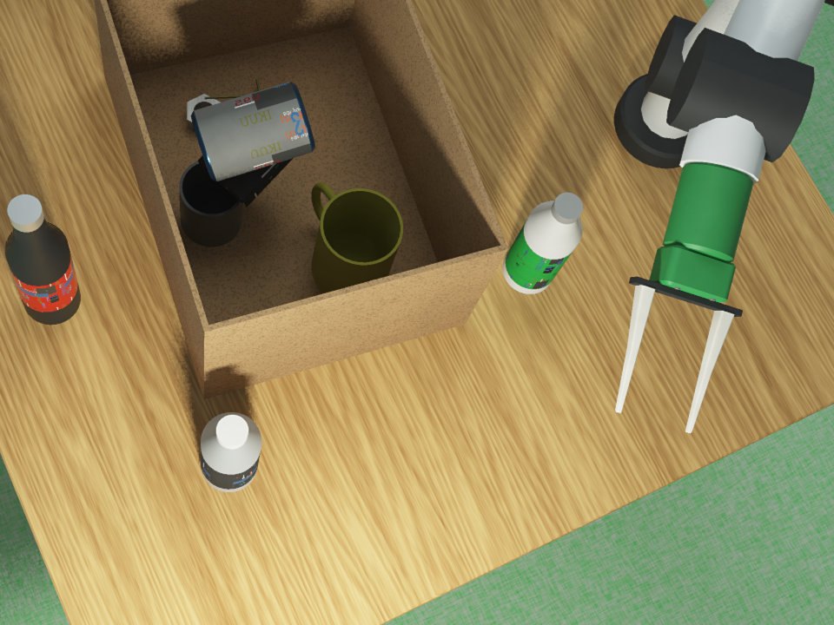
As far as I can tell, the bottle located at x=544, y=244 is 4.4 ft from the camera.
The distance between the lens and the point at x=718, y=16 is 4.2 ft.
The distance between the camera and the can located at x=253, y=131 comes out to 4.2 ft.
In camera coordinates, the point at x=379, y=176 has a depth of 4.9 ft.
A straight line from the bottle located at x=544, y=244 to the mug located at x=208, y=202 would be 1.2 ft long.
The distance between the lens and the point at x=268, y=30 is 4.9 ft.
